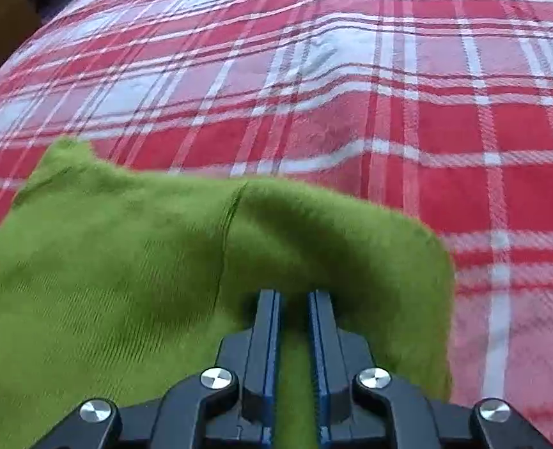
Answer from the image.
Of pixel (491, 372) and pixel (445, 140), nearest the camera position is pixel (491, 372).
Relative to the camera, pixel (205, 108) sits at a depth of 22.8 cm.
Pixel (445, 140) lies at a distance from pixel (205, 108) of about 14.0 cm.
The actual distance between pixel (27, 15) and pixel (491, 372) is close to 184.1 cm.
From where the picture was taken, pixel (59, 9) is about 144.7 cm away.
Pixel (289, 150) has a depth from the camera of 18.5 cm.
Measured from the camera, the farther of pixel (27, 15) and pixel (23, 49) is pixel (27, 15).
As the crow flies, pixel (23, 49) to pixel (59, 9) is 135.7 cm.
